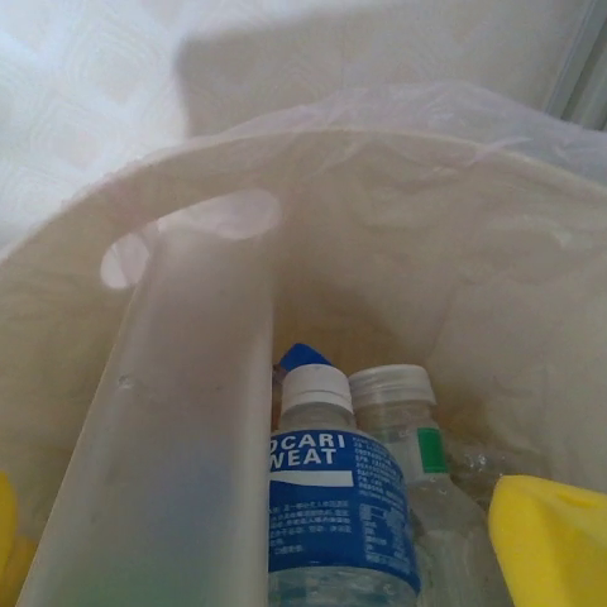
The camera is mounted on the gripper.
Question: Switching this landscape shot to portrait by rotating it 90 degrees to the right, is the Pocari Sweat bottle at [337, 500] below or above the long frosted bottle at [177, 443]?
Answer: Below

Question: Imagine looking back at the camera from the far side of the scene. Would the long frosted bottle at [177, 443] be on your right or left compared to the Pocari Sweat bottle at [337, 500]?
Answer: Right

